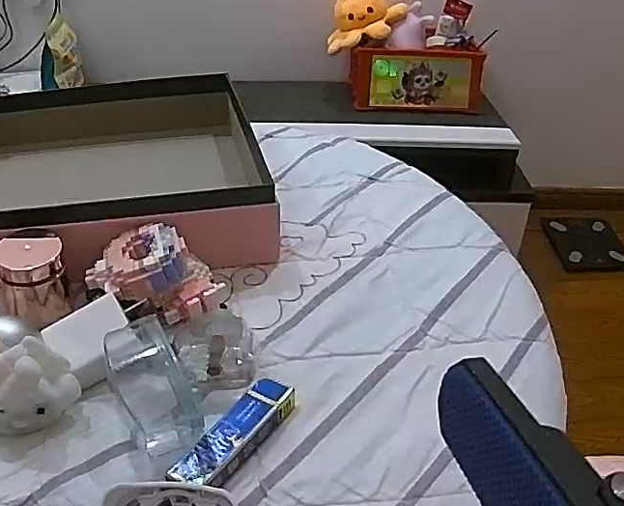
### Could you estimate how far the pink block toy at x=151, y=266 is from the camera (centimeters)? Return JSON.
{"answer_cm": 34}

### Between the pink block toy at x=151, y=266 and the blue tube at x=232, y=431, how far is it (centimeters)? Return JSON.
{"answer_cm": 11}

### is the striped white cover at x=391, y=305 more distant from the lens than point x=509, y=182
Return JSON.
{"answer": false}

